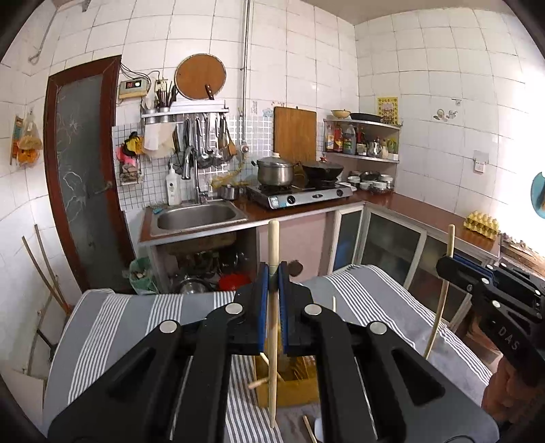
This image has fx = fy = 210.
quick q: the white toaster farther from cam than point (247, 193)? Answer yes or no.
No white toaster in view.

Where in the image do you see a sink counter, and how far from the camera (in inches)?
(197, 218), 47.9 inches

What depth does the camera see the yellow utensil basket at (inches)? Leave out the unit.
8.7

